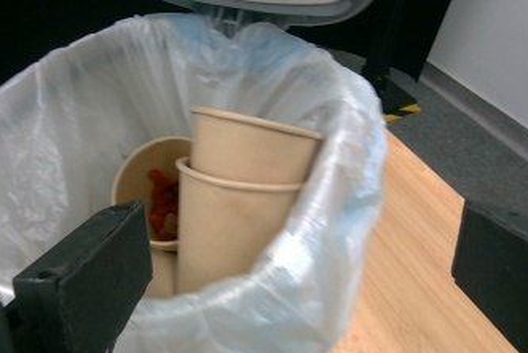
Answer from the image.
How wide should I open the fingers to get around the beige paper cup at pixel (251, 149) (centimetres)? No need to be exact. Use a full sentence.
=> The physical width of the beige paper cup at pixel (251, 149) comes out to 3 cm.
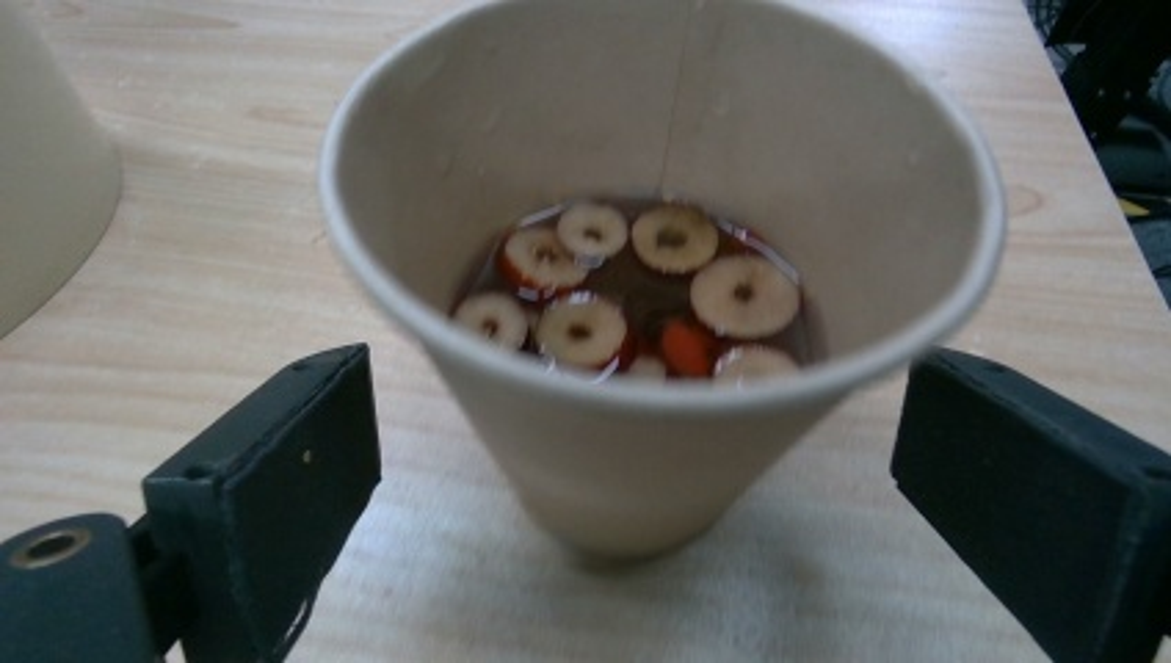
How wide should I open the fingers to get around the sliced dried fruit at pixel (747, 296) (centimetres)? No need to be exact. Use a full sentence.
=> The physical width of the sliced dried fruit at pixel (747, 296) comes out to 2 cm.
